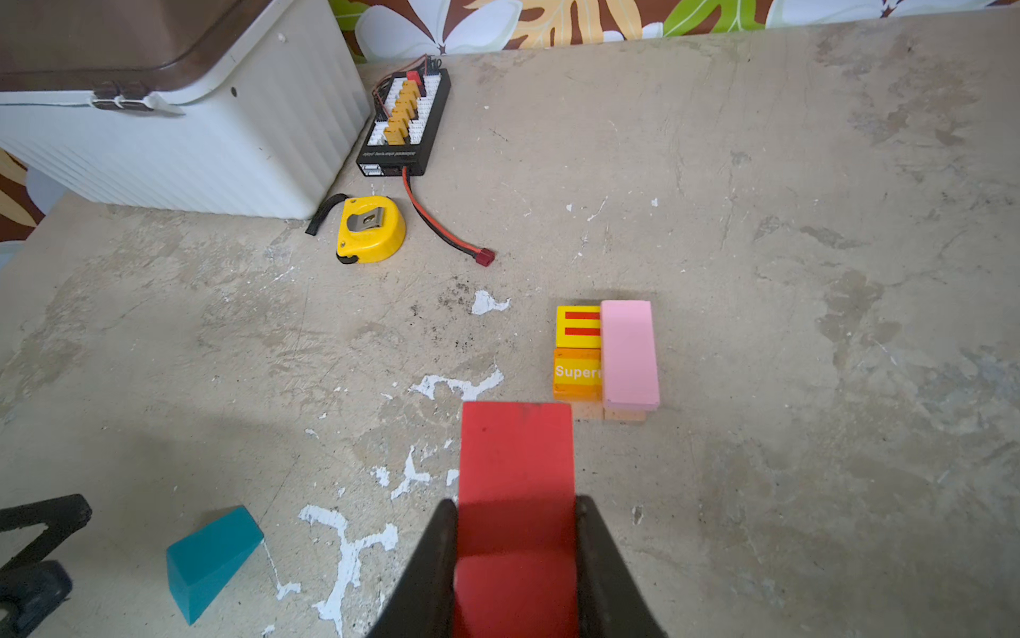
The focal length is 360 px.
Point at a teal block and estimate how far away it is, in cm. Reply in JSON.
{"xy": [207, 556], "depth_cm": 21.7}
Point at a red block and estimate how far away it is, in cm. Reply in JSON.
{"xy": [515, 579], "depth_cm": 8.2}
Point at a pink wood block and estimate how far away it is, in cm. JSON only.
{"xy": [628, 366], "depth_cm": 20.4}
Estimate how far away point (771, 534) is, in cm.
19.8
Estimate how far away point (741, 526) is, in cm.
20.1
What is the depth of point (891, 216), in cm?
26.7
